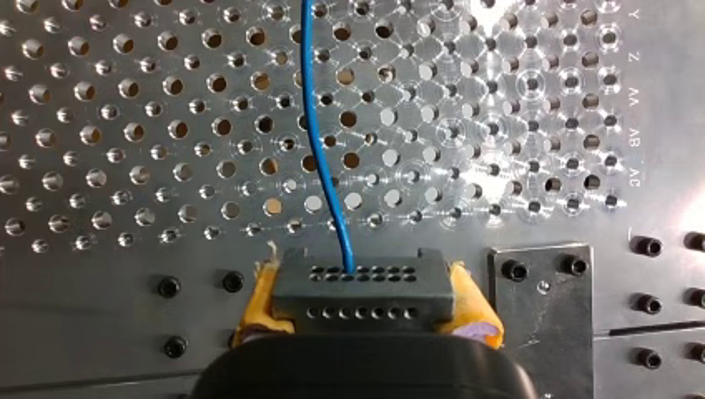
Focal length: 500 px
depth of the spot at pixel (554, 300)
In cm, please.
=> About 25.4 centimetres
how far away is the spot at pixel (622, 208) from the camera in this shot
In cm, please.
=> About 25.7 centimetres
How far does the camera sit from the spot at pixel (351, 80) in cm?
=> About 24.1 centimetres
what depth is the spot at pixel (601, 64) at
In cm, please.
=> About 24.7 centimetres
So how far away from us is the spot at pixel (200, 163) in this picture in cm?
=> About 23.9 centimetres
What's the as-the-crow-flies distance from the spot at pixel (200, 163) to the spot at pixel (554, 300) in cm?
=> About 18.8 centimetres
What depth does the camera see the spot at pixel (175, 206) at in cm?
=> About 24.0 centimetres
